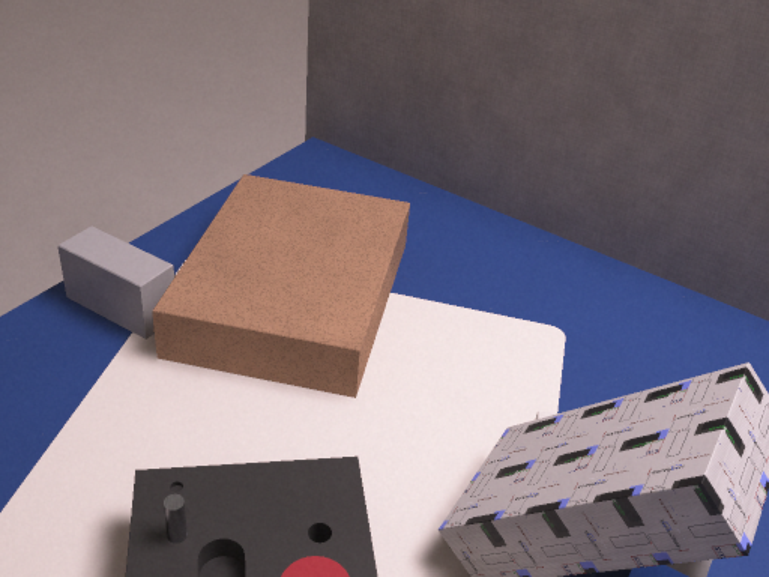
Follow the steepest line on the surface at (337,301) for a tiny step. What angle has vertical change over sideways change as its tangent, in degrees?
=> 0 degrees
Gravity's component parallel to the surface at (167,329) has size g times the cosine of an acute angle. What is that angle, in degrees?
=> 0 degrees
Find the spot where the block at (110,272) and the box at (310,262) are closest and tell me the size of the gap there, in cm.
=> 0.5 cm
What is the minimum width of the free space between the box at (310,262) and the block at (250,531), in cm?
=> 10.9 cm
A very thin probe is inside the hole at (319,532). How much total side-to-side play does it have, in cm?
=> 1.6 cm
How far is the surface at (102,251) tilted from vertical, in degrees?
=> 90 degrees
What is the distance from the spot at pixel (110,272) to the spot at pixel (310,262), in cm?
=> 17.2 cm
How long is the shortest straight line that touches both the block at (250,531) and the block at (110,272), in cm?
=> 19.3 cm
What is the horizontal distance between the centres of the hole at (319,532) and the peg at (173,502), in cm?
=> 8.9 cm
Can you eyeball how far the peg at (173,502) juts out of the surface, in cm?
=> 3.2 cm
